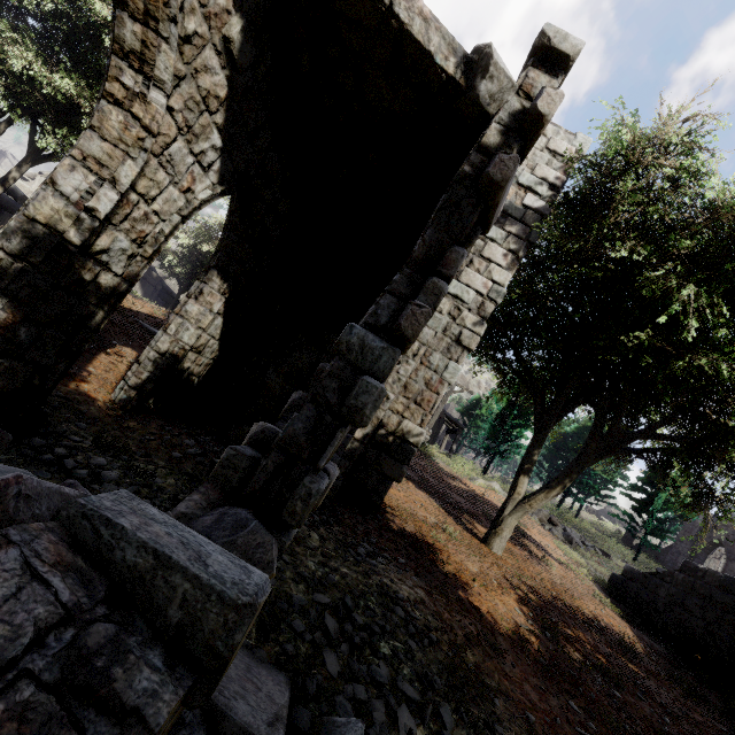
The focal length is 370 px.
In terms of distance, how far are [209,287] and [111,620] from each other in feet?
19.1

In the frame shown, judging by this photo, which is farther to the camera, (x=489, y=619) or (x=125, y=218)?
(x=489, y=619)

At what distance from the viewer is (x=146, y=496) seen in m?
3.97

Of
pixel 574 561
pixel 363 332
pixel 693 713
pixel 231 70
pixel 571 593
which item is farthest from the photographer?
pixel 574 561

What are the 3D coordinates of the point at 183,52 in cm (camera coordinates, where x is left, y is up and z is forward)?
(176, 300, 350)

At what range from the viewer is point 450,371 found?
8094mm

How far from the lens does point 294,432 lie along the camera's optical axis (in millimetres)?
2736

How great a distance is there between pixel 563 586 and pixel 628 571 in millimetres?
5744

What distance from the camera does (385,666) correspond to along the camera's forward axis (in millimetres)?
3496

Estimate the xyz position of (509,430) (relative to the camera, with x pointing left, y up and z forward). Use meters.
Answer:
(-11.39, -5.02, 29.50)

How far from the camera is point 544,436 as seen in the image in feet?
32.1

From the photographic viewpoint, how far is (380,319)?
329 cm

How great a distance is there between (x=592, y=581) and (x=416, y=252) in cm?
1389

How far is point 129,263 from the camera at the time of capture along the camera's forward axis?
4285 millimetres

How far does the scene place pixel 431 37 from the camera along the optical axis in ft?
11.9

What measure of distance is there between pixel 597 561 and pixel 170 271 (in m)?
29.7

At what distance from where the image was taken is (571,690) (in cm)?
499

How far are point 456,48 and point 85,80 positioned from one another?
911 centimetres

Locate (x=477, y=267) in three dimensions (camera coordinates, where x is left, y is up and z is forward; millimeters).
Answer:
(-2560, 2346, 8578)

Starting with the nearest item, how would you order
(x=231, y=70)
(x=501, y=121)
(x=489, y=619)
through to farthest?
(x=501, y=121) → (x=231, y=70) → (x=489, y=619)

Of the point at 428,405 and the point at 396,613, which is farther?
the point at 428,405

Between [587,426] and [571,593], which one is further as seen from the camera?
[587,426]

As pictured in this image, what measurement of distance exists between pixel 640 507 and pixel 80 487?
3055 cm
